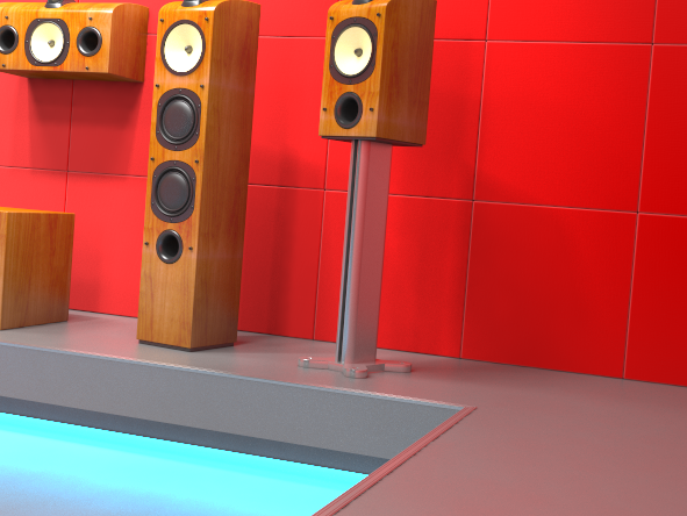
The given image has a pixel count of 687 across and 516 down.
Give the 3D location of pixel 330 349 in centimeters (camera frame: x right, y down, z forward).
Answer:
(-4, 29, 325)

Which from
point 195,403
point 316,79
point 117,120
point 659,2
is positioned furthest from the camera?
point 117,120

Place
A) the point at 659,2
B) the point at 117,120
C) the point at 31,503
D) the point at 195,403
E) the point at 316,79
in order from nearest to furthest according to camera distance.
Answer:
the point at 31,503
the point at 195,403
the point at 659,2
the point at 316,79
the point at 117,120

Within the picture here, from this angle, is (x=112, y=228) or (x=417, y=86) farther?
(x=112, y=228)

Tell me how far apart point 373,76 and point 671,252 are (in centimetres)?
105

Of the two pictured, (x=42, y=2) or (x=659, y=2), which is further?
(x=42, y=2)

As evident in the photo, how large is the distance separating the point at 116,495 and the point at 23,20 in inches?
72.9

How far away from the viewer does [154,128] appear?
9.94ft

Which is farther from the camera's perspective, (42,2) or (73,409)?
(42,2)

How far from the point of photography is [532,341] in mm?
3179

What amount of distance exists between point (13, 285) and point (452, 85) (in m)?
1.49

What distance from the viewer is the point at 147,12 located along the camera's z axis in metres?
3.59

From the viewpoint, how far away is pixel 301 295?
344cm

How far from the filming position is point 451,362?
3.18 meters

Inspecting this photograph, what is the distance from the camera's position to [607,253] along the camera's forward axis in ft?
10.2

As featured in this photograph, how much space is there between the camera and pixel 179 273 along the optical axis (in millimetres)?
2985

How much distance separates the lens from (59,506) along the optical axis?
2280 mm

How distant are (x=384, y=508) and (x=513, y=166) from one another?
70.5 inches

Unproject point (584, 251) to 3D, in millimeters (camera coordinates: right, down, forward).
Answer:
(728, -20, 3119)

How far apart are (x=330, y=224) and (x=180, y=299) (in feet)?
2.09

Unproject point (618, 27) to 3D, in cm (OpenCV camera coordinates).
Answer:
(82, -69, 307)

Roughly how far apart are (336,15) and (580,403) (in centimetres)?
122

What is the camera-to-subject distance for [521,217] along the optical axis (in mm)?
3181
